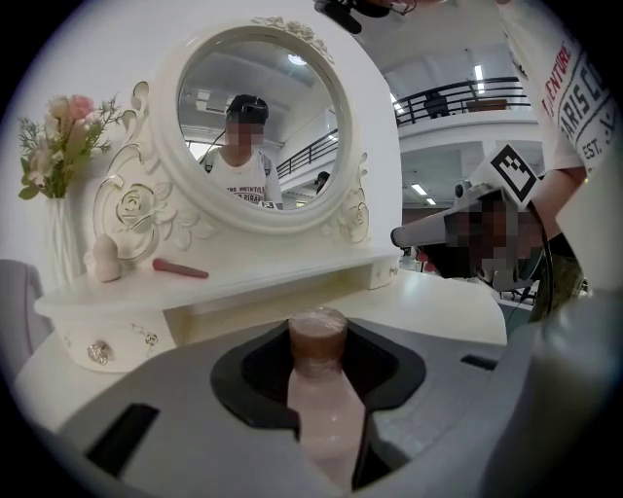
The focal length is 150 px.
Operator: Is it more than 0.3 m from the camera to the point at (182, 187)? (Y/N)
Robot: N
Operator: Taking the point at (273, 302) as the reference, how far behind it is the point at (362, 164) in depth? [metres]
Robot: around 0.153 m
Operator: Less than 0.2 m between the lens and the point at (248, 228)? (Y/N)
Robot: N
